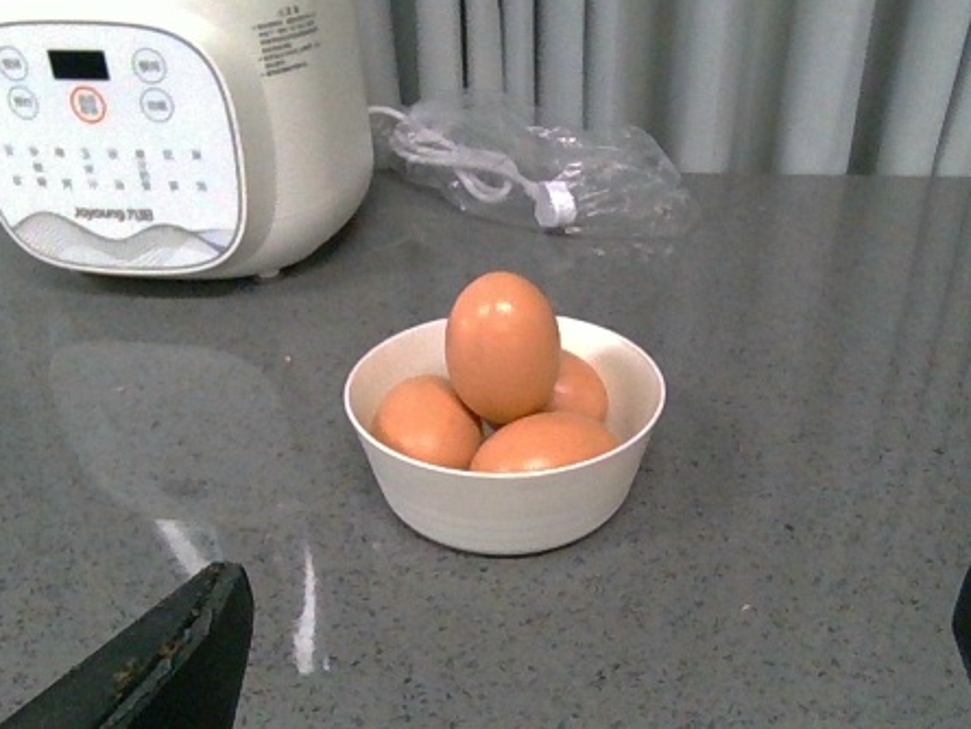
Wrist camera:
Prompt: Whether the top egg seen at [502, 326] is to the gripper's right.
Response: no

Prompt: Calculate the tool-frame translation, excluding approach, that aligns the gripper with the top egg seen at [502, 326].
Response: left: 14 mm, then down: 62 mm

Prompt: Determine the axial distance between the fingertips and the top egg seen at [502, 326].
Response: approx. 197 mm

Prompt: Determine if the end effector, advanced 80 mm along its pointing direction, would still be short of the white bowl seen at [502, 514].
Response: yes

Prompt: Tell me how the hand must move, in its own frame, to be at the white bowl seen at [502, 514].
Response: left: 14 mm, then down: 109 mm, then forward: 154 mm

